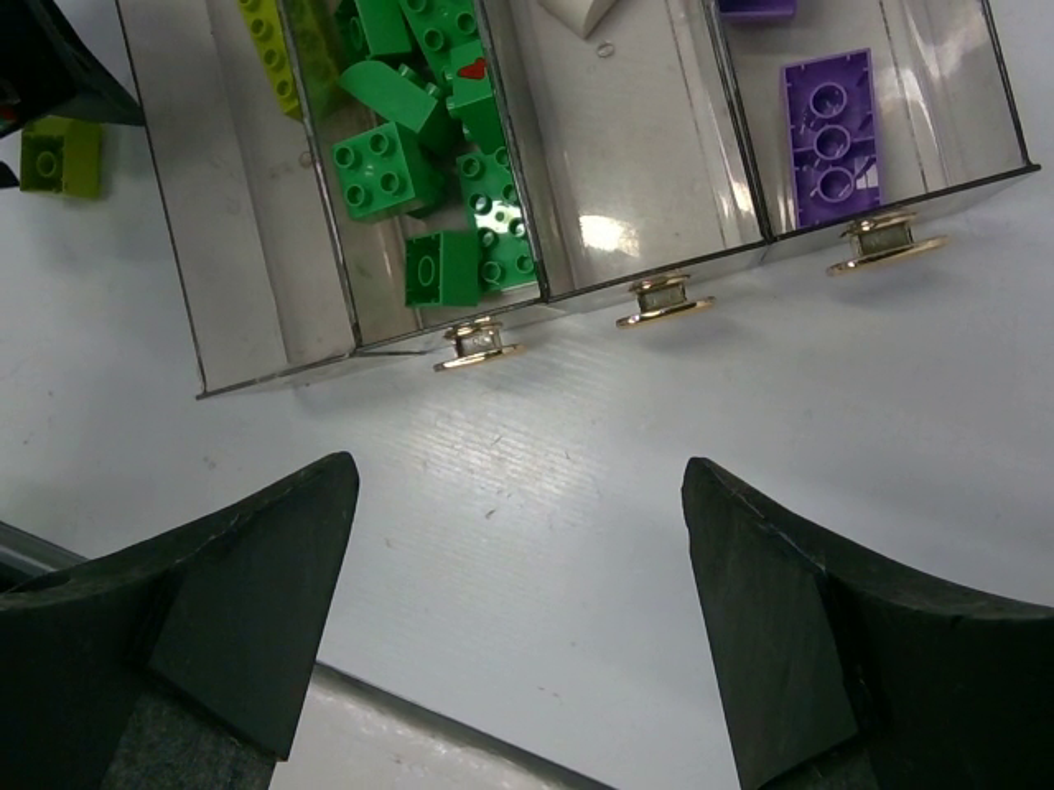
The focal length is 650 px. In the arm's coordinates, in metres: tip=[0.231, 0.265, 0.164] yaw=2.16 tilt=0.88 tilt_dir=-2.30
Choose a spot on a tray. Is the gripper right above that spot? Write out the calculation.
Tray: at (626, 183)
Going straight down, the gripper lands at: (628, 422)
Gap right in the image ≈ -0.001 m
Gap up in the image ≈ 0.107 m
Image right, in the arm's axes = (cos(yaw), sin(yaw)) = (cos(2.16), sin(2.16)) = (-0.556, 0.831)
Image up, in the arm's axes = (-sin(yaw), cos(yaw)) = (-0.831, -0.556)
Move = gap right × image right + gap up × image up = -0.001 × (-0.556, 0.831) + 0.107 × (-0.831, -0.556) = (-0.088, -0.060) m
Goal = tip + move = (0.231, 0.265) + (-0.088, -0.060) = (0.143, 0.205) m
Distance to move = √((-0.088)² + (-0.060)²) = 0.107 m
Lined up (within 0.02 m)? 0.107 ≥ 0.02, so no
